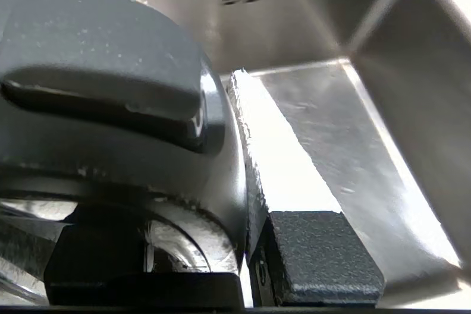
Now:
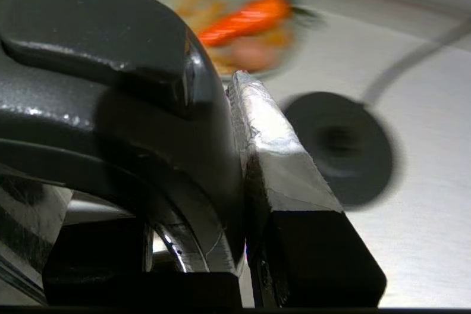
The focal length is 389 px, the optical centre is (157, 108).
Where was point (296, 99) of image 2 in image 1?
out of view
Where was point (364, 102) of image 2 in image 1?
out of view
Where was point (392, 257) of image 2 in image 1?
out of view
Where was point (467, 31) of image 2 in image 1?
out of view
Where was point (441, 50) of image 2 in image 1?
out of view
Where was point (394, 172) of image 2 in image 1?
out of view
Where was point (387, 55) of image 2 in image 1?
out of view
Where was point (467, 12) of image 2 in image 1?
out of view
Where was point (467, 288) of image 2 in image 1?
out of view
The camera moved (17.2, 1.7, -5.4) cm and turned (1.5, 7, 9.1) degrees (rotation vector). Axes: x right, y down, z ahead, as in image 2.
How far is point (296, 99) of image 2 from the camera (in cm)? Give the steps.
Match in image 1: out of view, so can't triangulate
Depth by eye ~ 46.5 cm
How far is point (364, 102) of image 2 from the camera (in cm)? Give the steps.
Match in image 1: out of view, so can't triangulate
Depth by eye ~ 47.5 cm
